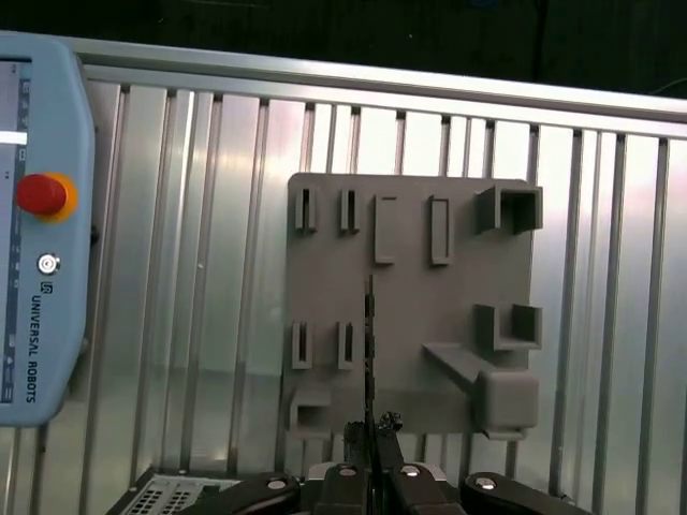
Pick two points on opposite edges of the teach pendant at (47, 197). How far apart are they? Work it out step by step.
True span ≈ 28.6 cm
Edge pixels: (47, 40), (47, 422)
Span in pixels = 422 − 40 = 382 px
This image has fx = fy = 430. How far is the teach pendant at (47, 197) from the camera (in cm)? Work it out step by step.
Distance = focal length × true span ÷ span in pixels = 430 × 28.6 ÷ 382 = 32.2 cm
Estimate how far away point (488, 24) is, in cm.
118.0
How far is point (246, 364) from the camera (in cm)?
35.7
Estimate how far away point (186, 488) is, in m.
0.32
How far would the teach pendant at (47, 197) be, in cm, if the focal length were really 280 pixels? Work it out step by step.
Distance = focal length × true span ÷ span in pixels = 280 × 28.6 ÷ 382 = 21.0 cm
